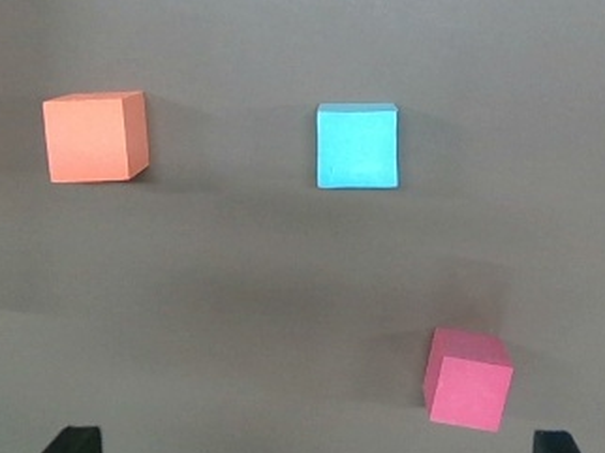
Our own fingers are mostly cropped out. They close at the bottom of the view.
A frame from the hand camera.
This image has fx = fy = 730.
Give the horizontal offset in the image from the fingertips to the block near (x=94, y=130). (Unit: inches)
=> The off-center distance of the block near (x=94, y=130) from the gripper centerline is 7.6 inches left.
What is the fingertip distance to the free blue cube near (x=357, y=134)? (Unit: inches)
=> The straight-line distance between the gripper tips and the free blue cube near (x=357, y=134) is 15.7 inches.
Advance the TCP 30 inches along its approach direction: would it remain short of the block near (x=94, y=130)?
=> No
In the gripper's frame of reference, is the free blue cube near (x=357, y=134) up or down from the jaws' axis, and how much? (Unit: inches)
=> The TCP, moving up or down in the tool frame to center on the free blue cube near (x=357, y=134), needs to go 2.2 inches up.
